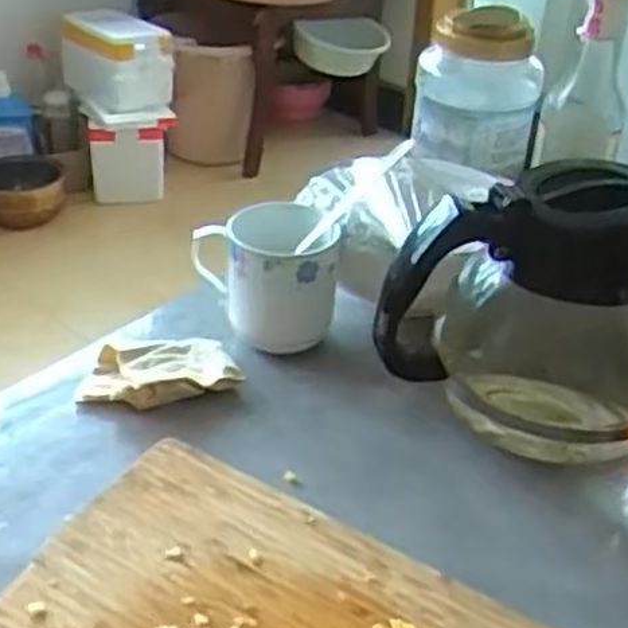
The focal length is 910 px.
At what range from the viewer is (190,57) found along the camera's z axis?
6.900ft

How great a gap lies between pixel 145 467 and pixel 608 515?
0.27 m

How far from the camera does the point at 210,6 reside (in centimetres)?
211.7

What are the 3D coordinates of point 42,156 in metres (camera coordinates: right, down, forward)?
(-0.620, -0.359, 2.039)

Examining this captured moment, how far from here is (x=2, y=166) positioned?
200.4cm

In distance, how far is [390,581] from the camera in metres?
0.47

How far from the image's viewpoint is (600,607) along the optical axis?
501mm

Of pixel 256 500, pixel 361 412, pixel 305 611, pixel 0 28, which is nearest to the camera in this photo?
pixel 305 611

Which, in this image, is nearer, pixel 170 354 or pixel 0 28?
pixel 170 354

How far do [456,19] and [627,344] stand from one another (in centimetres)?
33.4

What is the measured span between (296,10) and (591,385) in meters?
1.66

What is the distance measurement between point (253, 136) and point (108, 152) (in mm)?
632

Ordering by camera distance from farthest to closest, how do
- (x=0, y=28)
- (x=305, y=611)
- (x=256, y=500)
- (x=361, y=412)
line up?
(x=0, y=28) → (x=361, y=412) → (x=256, y=500) → (x=305, y=611)

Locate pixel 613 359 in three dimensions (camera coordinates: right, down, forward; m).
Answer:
(0.191, 0.029, 0.591)

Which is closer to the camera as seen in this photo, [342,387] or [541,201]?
[541,201]

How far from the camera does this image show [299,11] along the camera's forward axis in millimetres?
2084

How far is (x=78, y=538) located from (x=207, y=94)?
180.3 centimetres

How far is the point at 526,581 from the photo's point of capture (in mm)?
513

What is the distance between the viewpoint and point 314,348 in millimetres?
681

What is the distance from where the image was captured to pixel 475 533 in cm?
54.0

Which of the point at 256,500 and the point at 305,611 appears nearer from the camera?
the point at 305,611

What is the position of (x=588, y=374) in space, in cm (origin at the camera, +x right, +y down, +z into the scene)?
(17.8, 3.9, 60.3)

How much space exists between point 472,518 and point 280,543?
125 mm
